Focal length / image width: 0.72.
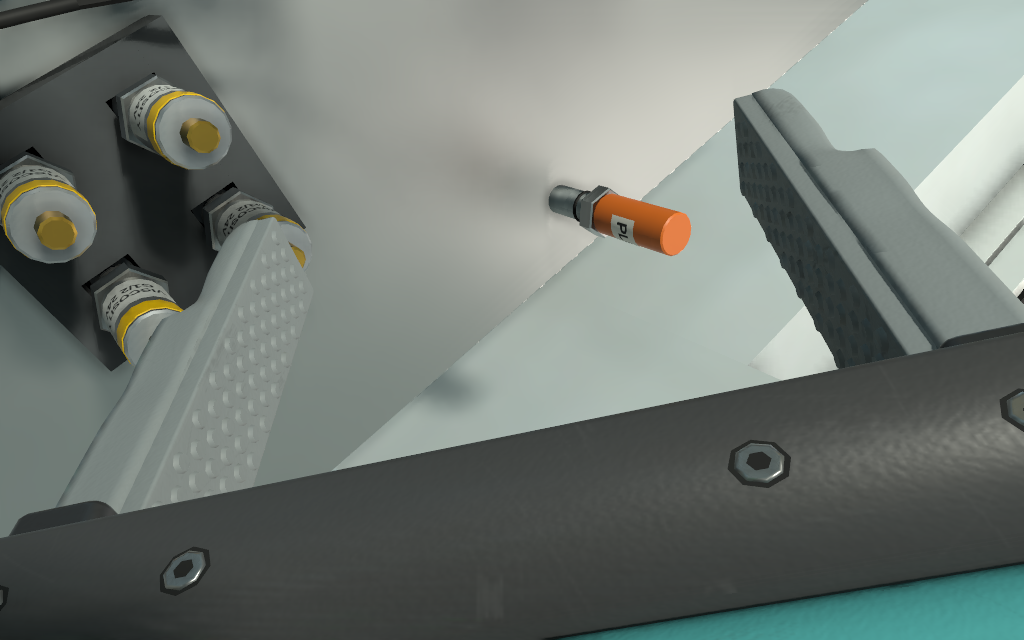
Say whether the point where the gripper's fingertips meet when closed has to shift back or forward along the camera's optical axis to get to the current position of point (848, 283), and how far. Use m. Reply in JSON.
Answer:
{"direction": "back", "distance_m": 0.056}

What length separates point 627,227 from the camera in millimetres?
473

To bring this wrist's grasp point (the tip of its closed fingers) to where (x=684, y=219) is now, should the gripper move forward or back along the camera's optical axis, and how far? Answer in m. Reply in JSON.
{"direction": "forward", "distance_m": 0.309}

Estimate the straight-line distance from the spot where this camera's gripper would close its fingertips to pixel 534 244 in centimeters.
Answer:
39.5

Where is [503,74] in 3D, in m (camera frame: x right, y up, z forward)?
(-0.006, 0.159, 0.482)

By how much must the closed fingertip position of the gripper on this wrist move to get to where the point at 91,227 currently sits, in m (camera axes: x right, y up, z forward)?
(-0.153, 0.010, 0.121)

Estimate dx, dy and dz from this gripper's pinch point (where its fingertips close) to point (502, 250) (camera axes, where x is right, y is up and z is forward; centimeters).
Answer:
(-0.6, 2.5, 37.7)

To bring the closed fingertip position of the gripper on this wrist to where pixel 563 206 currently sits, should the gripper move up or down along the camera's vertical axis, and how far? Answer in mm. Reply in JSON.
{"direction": "up", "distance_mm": 56}

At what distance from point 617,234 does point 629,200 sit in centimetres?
2.3

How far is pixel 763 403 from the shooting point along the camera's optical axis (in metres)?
0.064

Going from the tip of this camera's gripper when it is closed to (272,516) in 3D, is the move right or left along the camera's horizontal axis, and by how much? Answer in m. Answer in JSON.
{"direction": "left", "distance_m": 0.021}

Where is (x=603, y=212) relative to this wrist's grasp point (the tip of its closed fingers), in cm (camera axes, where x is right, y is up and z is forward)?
(6.1, 4.7, 33.9)

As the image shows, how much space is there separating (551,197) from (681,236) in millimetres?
111

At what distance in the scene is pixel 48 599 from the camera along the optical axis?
0.068m

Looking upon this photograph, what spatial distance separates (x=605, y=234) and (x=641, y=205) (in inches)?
1.46

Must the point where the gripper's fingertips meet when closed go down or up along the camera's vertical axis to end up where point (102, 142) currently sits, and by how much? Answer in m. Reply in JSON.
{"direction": "up", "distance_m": 0.055}

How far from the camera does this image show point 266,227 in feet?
0.483

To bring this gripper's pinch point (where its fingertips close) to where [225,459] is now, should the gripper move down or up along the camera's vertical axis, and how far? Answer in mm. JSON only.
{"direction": "down", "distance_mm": 45}

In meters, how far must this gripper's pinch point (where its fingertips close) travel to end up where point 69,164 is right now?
0.265

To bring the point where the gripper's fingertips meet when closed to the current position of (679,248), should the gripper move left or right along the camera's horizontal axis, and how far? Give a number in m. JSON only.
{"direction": "right", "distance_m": 0.106}
